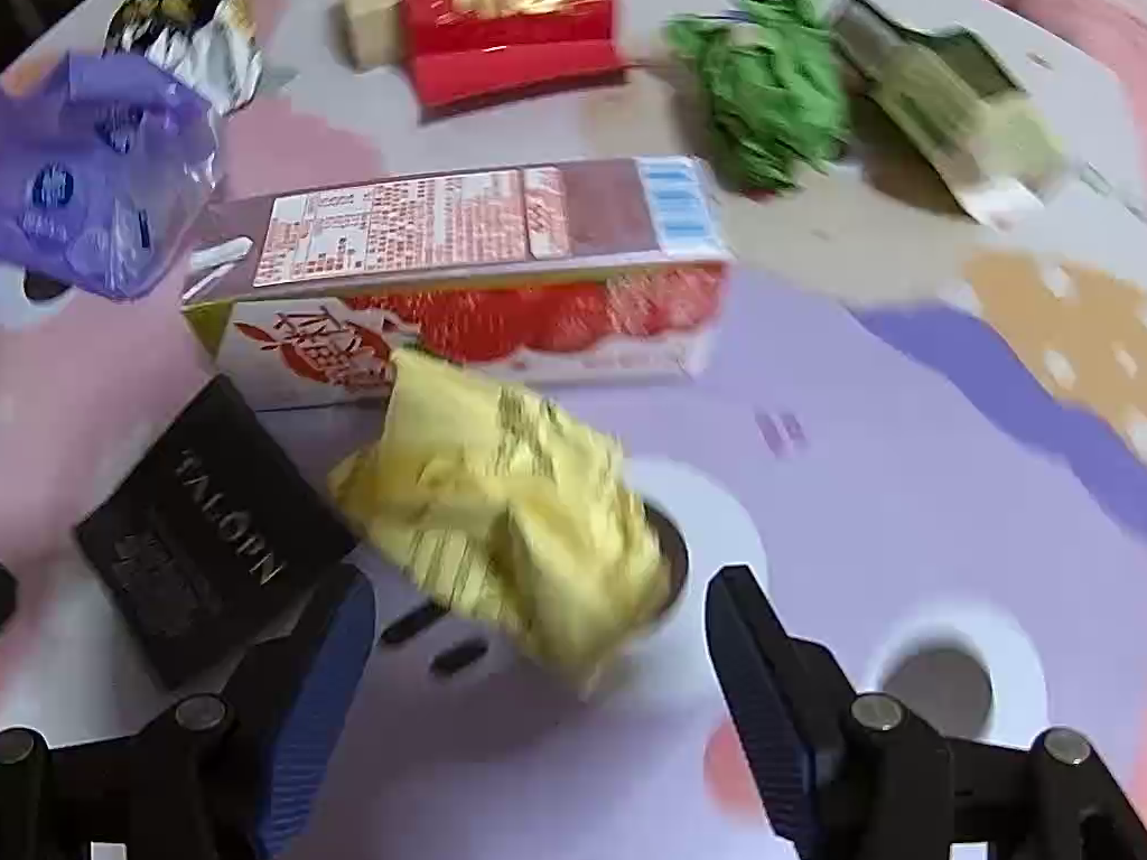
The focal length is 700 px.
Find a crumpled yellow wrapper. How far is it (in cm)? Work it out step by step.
Position in the image: (503, 526)
Opposite edges: (453, 614), (569, 415)
Apparent size = sqrt((569 - 453)^2 + (614 - 415)^2) = 230 px
Physical size: about 4.8 cm
Distance = focal length * physical size / apparent size = 700 * 4.8 / 230 = 14.6 cm
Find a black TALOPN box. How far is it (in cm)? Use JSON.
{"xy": [214, 539], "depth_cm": 16.7}
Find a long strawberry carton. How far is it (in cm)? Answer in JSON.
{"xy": [471, 282], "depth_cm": 15.8}
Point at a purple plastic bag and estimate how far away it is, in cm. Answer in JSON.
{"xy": [67, 181], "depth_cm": 21.6}
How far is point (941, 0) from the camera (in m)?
0.320
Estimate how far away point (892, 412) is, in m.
0.198
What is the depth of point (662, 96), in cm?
26.6
